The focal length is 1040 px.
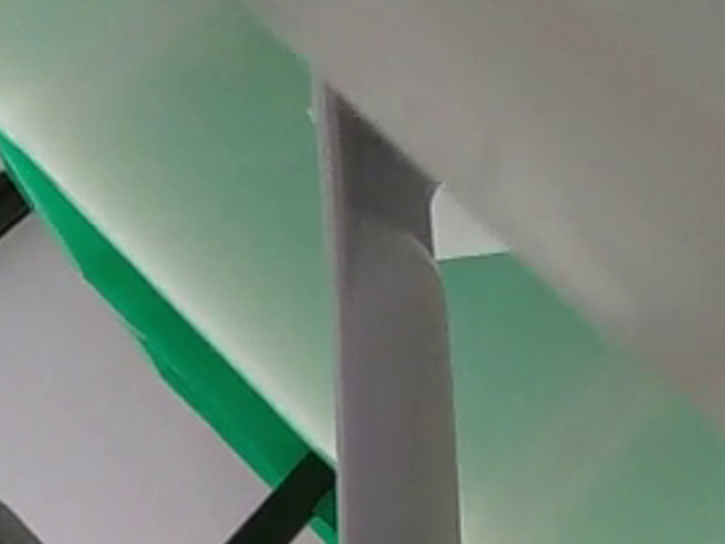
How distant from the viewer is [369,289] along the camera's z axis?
0.085 metres

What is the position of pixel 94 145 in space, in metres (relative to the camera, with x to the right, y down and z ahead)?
(-0.040, -0.019, 0.157)

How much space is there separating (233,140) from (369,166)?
0.222 feet

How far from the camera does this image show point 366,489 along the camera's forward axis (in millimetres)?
78

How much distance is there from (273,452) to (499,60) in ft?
0.667

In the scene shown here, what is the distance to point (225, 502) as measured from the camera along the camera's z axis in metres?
0.758

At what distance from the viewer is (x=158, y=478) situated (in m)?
0.755

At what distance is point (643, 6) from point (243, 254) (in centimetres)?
8.2

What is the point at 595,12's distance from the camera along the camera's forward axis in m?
0.079

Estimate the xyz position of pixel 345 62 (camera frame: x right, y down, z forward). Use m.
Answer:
(-0.001, -0.017, 0.089)

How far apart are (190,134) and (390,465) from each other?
0.288 ft

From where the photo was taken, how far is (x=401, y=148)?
8.9 cm

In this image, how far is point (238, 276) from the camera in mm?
149

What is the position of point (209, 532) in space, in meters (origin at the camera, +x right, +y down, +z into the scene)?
(-0.112, 0.190, 0.753)

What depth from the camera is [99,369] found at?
0.765 m

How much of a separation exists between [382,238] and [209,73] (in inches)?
3.06

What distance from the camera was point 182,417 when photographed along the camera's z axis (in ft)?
2.508
